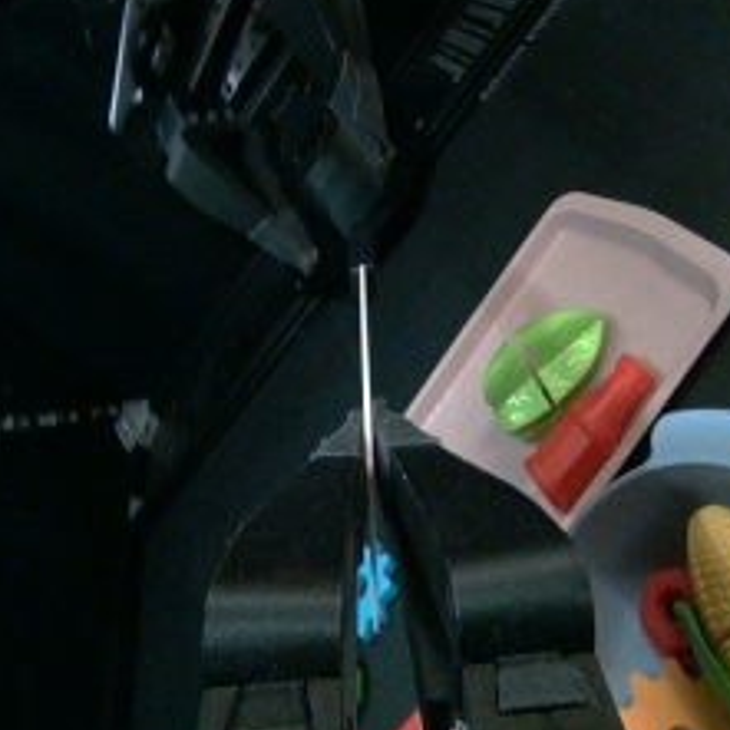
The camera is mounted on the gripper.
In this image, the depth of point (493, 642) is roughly 7.2 centimetres.
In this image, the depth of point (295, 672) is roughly 7.0 centimetres.
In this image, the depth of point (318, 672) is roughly 7.1 centimetres.
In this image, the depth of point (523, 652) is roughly 7.2 centimetres.
